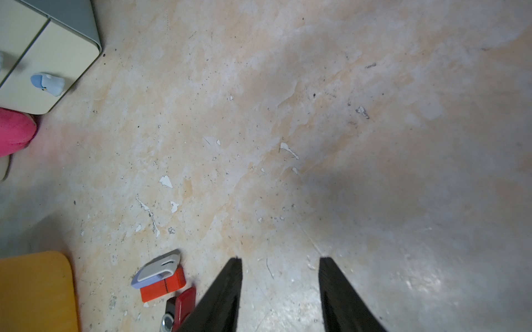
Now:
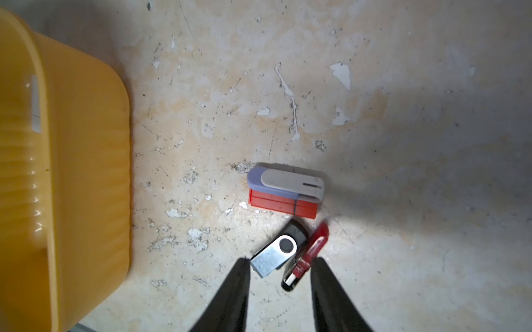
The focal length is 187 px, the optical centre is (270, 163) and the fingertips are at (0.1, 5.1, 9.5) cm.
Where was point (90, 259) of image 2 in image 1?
out of view
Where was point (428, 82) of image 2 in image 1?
[203, 160]
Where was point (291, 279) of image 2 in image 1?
out of view
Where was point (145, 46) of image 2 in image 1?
[76, 226]
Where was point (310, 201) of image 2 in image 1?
[173, 275]
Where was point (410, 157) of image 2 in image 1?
[215, 207]
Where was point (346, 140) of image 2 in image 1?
[182, 218]
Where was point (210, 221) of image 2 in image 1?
out of view
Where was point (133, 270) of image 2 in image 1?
out of view
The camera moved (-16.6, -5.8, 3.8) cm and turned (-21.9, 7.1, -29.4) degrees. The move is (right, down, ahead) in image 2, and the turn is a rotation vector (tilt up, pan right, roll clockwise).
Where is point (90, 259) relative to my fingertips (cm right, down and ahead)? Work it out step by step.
In image 1: out of view, so can't triangulate
Depth by eye ≈ 15.2 cm
Right of the camera ≈ -14.7 cm
Down from the camera ≈ 7.3 cm
Offset = (right, down, depth) - fingertips = (-14.7, 7.3, 15.2) - (0.1, 5.1, 9.5) = (-14.8, 2.2, 5.7) cm
Would closing now pinch that exact spot? no
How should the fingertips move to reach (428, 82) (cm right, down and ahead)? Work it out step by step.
In image 1: (203, 160)
Lens distortion: small
Corrected for the turn = (203, 160) rotated by (21.9, -7.1, 29.4) degrees = (198, 38)
Disparity in x = 198 - 428 = -230 px
Pixels from centre = 198 - 270 = -72 px
Depth = (focal length × move right - pixels from centre × move ahead) / disparity = (187 × (-16.6) - (-72) × 3.8) / (-230) = (-3104.2 - (-273.6)) / (-230) = -2830.6 / (-230) = 12.3 cm
Right of the camera ≈ 10.4 cm
Down from the camera ≈ -4.9 cm
Offset = (right, down, depth) - fingertips = (10.4, -4.9, 12.3) - (0.1, 5.1, 9.5) = (10.3, -10.0, 2.8) cm
Would closing now pinch that exact spot? no
